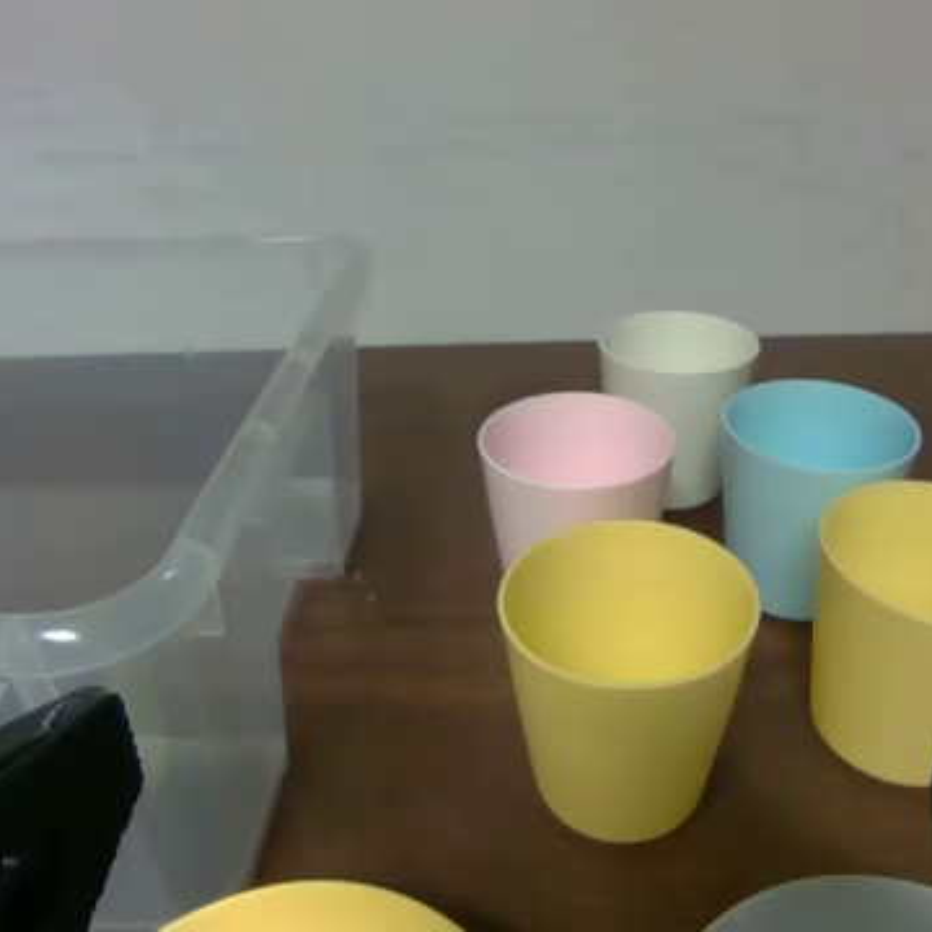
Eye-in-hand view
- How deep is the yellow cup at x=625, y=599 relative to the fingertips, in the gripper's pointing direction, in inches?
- Around 7 in forward.
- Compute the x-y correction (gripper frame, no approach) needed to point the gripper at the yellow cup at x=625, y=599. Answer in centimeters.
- Go 3 cm to the right and 9 cm down.
